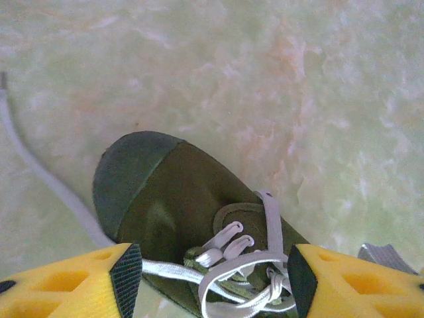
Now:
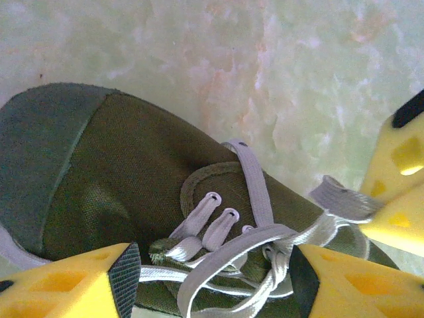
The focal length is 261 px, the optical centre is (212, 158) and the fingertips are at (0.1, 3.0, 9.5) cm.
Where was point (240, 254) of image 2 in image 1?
[248, 264]
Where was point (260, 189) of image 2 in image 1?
[276, 229]
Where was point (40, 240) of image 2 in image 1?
[116, 231]
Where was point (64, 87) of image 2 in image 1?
[152, 133]
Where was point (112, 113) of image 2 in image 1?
[179, 155]
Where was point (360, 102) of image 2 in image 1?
[384, 178]
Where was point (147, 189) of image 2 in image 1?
[191, 211]
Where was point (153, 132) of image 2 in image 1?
[204, 173]
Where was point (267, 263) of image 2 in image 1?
[268, 279]
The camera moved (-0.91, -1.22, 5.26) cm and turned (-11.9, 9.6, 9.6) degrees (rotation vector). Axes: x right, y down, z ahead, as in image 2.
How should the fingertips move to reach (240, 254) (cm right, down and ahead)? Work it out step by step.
Same point in image 1: (248, 264)
Lens distortion: small
Without the rotation = (248, 264) rotated by (11.9, -9.6, -9.6) degrees = (215, 201)
Shift in y = 201 - 254 = -53 px
Pixels from centre = 201 - 158 = 43 px
Depth = (focal length * move down - pixels from centre * move ahead) / shift = (261 * (-1.22) - 43 * 5.26) / (-53) = (-318.42 - 226.18) / (-53) = -544.6 / (-53) = 10.3 cm
Right of the camera = (x - centre x) * depth / focal length = (240 - 212) * 10.3 / 261 = 1.1 cm
Down from the camera = (y - centre y) * depth / focal length = (254 - 158) * 10.3 / 261 = 3.8 cm
Offset = (right, down, depth) - fingertips = (1.1, 3.8, 10.3) - (0.1, 3.0, 9.5) = (1.0, 0.8, 0.8) cm
Would closing now pinch that exact spot? maybe
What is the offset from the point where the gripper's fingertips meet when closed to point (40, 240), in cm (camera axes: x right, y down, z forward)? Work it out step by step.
Same point in image 1: (116, 231)
Lens distortion: small
Without the rotation = (116, 231) rotated by (11.9, -9.6, -9.6) degrees = (78, 197)
Shift in y = 197 - 240 = -43 px
Pixels from centre = 197 - 158 = 39 px
Depth = (focal length * move down - pixels from centre * move ahead) / shift = (261 * (-1.22) - 39 * 5.26) / (-43) = (-318.42 - 205.14) / (-43) = -523.56 / (-43) = 12.2 cm
Right of the camera = (x - centre x) * depth / focal length = (40 - 212) * 12.2 / 261 = -8.0 cm
Down from the camera = (y - centre y) * depth / focal length = (240 - 158) * 12.2 / 261 = 3.8 cm
Offset = (right, down, depth) - fingertips = (-8.0, 3.8, 12.2) - (0.1, 3.0, 9.5) = (-8.1, 0.8, 2.7) cm
Would closing now pinch that exact spot? no
